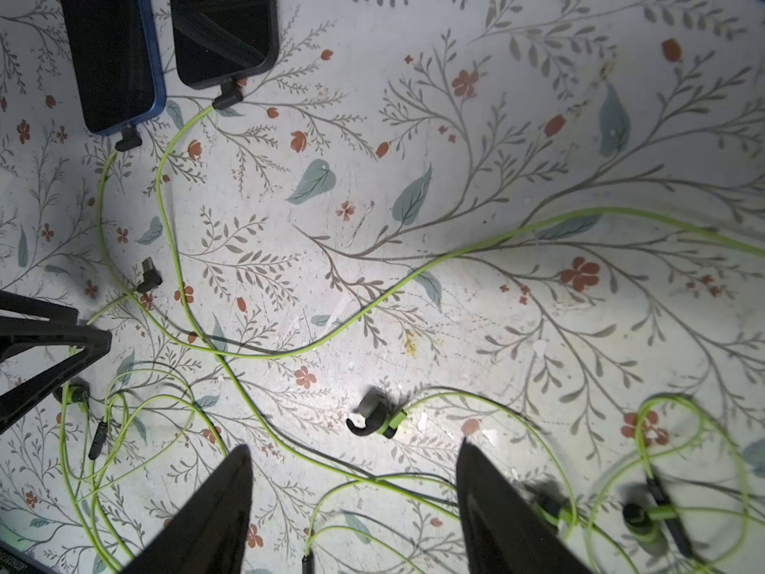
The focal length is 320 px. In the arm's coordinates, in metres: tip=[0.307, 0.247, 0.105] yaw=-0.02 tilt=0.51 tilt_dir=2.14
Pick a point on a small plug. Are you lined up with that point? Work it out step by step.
Small plug: pixel (151, 281)
Where the gripper would land: (409, 368)
Gap right in the image ≈ -0.181 m
Gap up in the image ≈ 0.044 m
Image right, in the arm's axes = (cos(yaw), sin(yaw)) = (cos(-0.02), sin(-0.02)) = (1.000, -0.020)
Image up, in the arm's axes = (-sin(yaw), cos(yaw)) = (0.020, 1.000)
Move = gap right × image right + gap up × image up = -0.181 × (1.000, -0.020) + 0.044 × (0.020, 1.000) = (-0.180, 0.048) m
New position = tip + move = (0.307, 0.247) + (-0.180, 0.048) = (0.127, 0.295) m
Length of the move = √((-0.180)² + 0.048²) = 0.186 m
Lined up (within 0.02 m)? 0.186 ≥ 0.02, so no
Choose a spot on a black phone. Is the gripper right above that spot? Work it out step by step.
Black phone: pixel (225, 32)
Where the gripper would land: (409, 368)
Gap right in the image ≈ -0.112 m
Gap up in the image ≈ 0.187 m
Image right, in the arm's axes = (cos(yaw), sin(yaw)) = (cos(-0.02), sin(-0.02)) = (1.000, -0.020)
Image up, in the arm's axes = (-sin(yaw), cos(yaw)) = (0.020, 1.000)
Move = gap right × image right + gap up × image up = -0.112 × (1.000, -0.020) + 0.187 × (0.020, 1.000) = (-0.108, 0.189) m
New position = tip + move = (0.307, 0.247) + (-0.108, 0.189) = (0.199, 0.436) m
Length of the move = √((-0.108)² + 0.189²) = 0.218 m
Lined up (within 0.02 m)? 0.218 ≥ 0.02, so no
